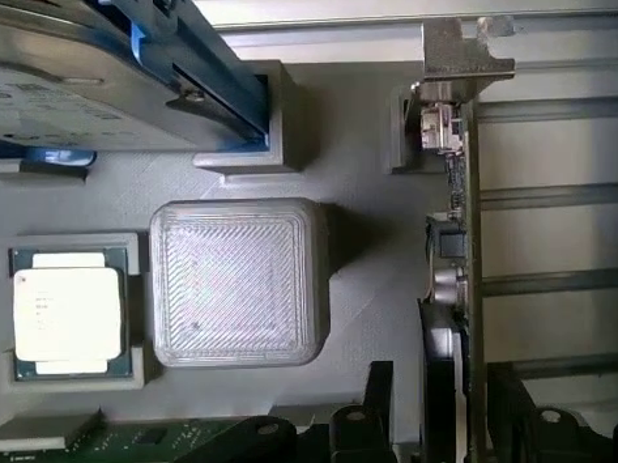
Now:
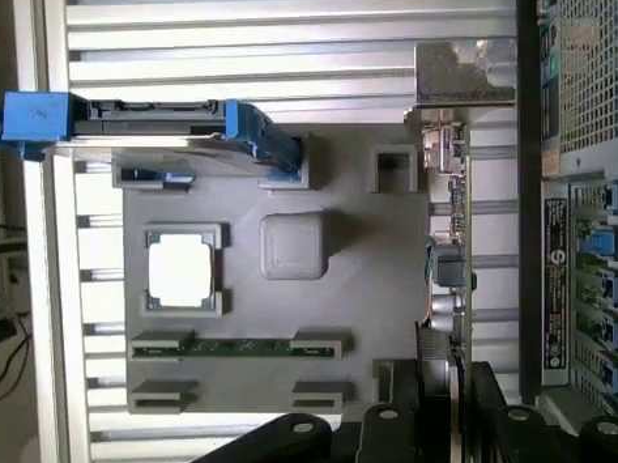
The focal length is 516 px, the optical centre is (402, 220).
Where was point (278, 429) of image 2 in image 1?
on the gripper
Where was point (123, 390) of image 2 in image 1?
out of view
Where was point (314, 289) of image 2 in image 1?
[298, 332]
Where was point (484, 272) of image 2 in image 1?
[571, 296]
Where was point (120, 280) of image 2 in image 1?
out of view
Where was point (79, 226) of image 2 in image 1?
out of view
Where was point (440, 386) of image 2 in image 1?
on the gripper
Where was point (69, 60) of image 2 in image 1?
out of view
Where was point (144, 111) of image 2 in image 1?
out of view
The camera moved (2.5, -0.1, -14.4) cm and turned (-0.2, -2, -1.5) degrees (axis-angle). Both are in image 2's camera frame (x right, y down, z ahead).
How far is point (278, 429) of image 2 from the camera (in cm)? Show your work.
Same point in image 1: it moves with the camera, so can't triangulate
Depth by eye ≈ 10.0 cm
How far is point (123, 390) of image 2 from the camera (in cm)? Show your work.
Same point in image 1: out of view, so can't triangulate
Depth by eye ≈ 37.8 cm
